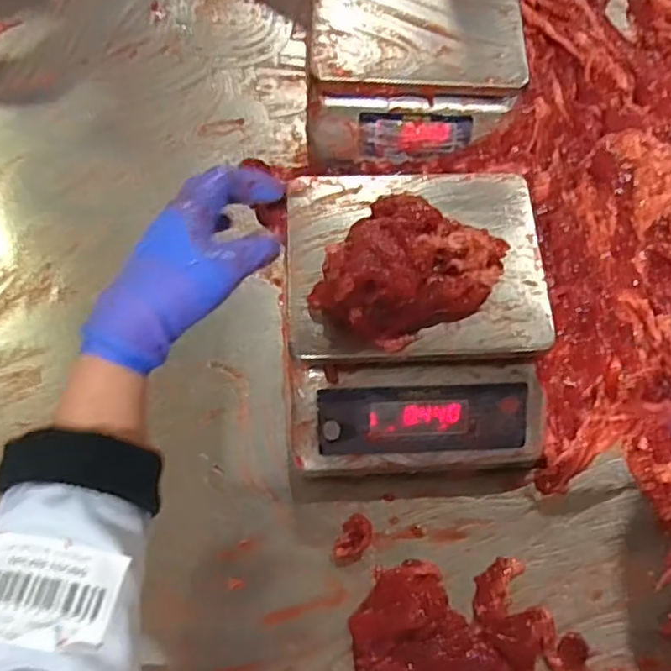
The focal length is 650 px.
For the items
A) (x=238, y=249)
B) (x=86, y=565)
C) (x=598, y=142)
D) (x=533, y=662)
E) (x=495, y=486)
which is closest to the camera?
(x=86, y=565)

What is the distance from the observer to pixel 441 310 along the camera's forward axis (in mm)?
527

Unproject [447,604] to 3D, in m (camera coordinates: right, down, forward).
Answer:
(0.094, 0.227, 0.524)

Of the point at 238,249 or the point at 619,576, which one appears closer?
the point at 238,249

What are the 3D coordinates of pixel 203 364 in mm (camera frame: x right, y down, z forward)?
(-128, 30, 647)

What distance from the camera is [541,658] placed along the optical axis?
0.506 metres

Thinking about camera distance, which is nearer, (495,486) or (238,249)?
(238,249)

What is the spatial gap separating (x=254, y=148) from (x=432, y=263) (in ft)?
1.146

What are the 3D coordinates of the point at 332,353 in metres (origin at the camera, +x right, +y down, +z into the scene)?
(-0.002, 0.016, 0.534)

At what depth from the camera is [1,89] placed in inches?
32.74

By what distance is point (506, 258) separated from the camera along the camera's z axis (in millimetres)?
565

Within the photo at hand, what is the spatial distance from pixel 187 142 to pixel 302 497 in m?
0.445

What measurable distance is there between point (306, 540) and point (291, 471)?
0.064 m

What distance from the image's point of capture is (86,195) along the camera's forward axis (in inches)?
29.96

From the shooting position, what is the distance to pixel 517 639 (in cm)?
50.3

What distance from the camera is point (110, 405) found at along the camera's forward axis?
1.176 feet

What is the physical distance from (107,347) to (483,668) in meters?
0.370

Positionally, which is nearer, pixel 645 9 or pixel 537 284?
pixel 537 284

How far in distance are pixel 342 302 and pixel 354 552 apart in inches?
8.51

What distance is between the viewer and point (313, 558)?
557 millimetres

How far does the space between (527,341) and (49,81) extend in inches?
25.96

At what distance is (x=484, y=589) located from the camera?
53.5 centimetres

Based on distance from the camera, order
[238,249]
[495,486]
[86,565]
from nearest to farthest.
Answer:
[86,565], [238,249], [495,486]
